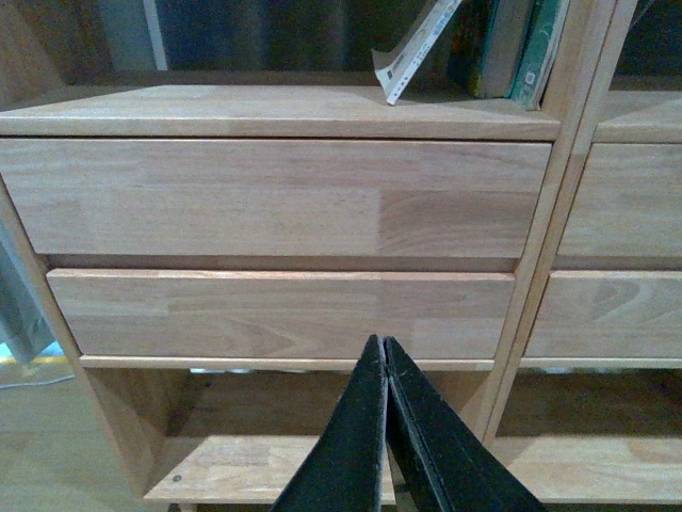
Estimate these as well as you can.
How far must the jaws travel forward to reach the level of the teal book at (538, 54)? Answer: About 389 millimetres
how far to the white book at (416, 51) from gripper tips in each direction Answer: Right 68 millimetres, up 39 millimetres, forward 400 millimetres
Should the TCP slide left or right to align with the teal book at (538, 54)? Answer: Right
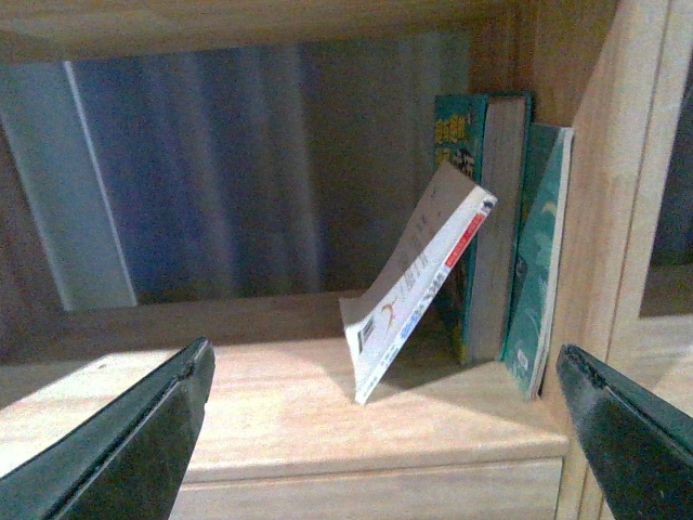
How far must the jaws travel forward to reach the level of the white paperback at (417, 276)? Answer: About 240 millimetres
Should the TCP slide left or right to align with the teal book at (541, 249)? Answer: Right
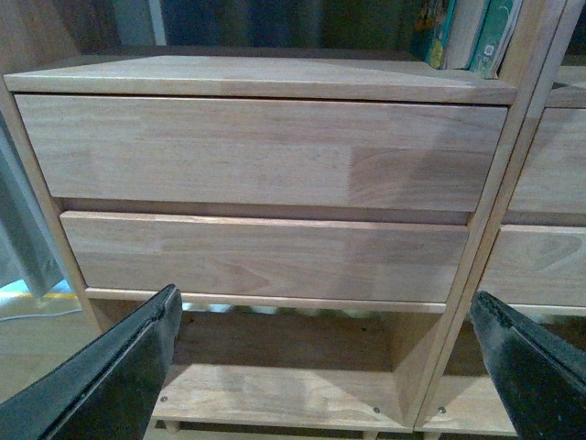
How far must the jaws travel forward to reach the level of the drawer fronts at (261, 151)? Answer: About 333 millimetres
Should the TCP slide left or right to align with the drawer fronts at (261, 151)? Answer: Left
